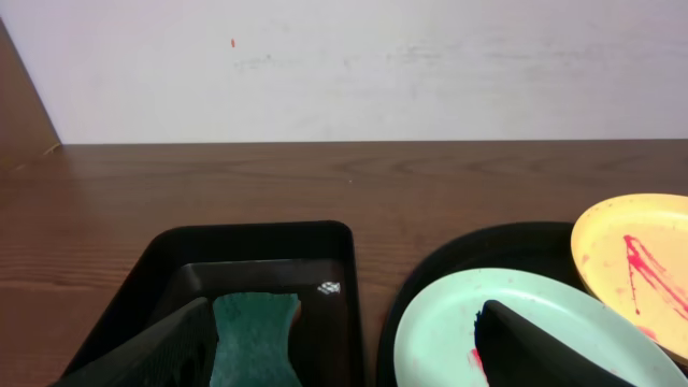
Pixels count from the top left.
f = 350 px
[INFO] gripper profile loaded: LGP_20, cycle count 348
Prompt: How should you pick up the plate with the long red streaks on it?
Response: Grip it by a clean part of the rim and keep it level, so you don't touch or spread the red marks.

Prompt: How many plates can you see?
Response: Two plates

Prompt: How far is the plain white wall at column 431, row 65 from where the picture was taken? (in centimetres) Return JSON.
Response: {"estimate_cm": 53.2}

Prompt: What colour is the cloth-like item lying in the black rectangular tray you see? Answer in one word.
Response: Green

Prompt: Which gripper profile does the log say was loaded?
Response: LGP_20

Prompt: What's the 3D distance the spot at column 345, row 344 to the spot at column 668, row 130? (in centimetres) Return JSON.
Response: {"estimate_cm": 66.7}

Prompt: If you measured straight from the spot at column 420, row 143 to the plain white wall at column 431, row 65 with a ruler, what would you get? (in centimetres) Return JSON.
Response: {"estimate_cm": 12.6}

